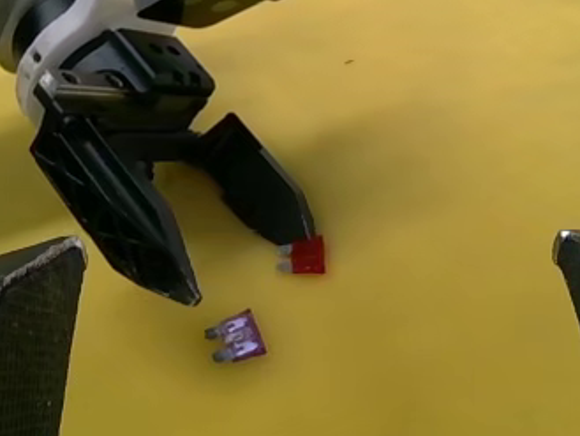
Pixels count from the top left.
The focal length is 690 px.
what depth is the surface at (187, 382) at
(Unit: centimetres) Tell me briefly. Roughly 23.7 centimetres from the viewpoint.
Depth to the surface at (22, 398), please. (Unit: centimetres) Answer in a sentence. The camera is 7.7 centimetres from the surface at (22, 398).
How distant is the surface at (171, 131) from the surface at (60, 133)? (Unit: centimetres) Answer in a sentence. That's roughly 5.5 centimetres.
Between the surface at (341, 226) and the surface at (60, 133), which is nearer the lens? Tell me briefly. Going with the surface at (60, 133).
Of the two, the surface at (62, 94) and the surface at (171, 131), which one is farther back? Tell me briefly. The surface at (171, 131), by depth.
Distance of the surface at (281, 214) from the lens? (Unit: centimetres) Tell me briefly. Estimated at 27.7 centimetres.
